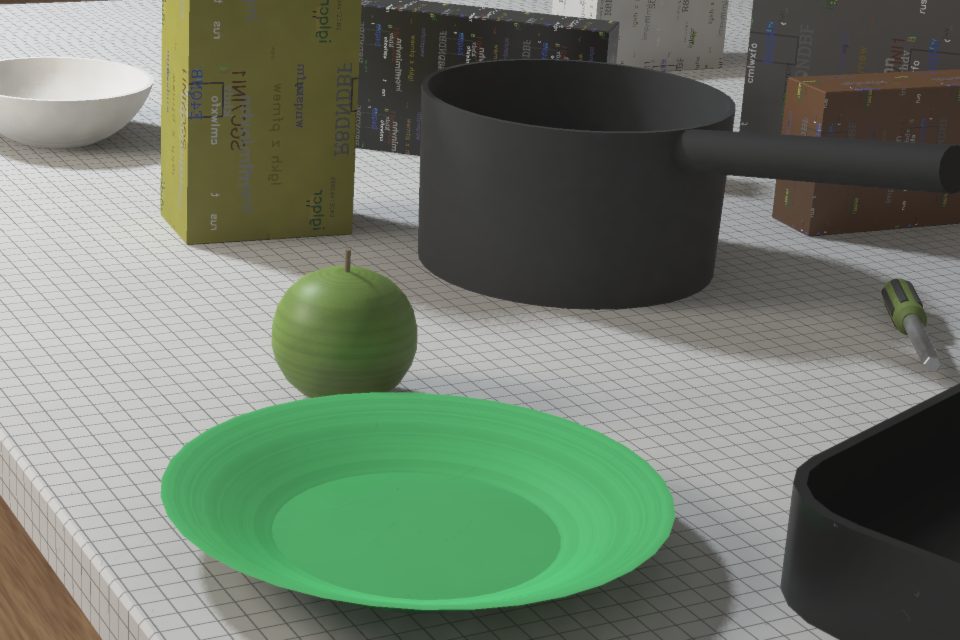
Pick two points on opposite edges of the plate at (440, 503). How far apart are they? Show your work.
True span ≈ 19.2 cm
Opposite edges: (161, 495), (674, 511)
Span in the image = √((674 − 161)² + (511 − 495)²) = 513 px
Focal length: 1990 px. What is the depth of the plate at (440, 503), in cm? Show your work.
Distance from the camera = focal length × true span ÷ span in the image = 1990 × 19.2 ÷ 513 = 74.5 cm
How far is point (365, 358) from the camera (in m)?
0.856
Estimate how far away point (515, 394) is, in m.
0.912
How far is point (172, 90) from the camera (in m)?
1.091
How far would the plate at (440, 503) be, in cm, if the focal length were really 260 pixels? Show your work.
Distance from the camera = focal length × true span ÷ span in the image = 260 × 19.2 ÷ 513 = 9.7 cm
